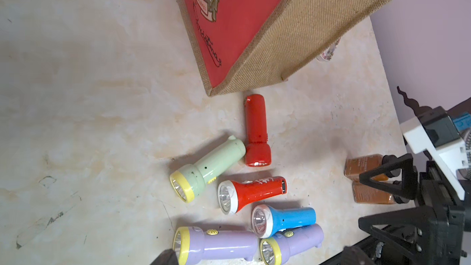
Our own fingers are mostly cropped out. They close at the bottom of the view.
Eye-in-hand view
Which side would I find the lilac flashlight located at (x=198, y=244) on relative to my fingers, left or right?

left

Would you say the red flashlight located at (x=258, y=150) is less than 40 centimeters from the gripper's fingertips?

yep

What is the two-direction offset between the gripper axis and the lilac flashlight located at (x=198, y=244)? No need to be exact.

left by 8 centimeters / down by 16 centimeters

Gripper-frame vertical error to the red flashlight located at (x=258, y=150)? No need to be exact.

down by 10 centimeters

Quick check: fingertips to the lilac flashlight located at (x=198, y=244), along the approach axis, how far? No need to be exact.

approx. 14 centimeters

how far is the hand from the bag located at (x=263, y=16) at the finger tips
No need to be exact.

approx. 23 centimeters

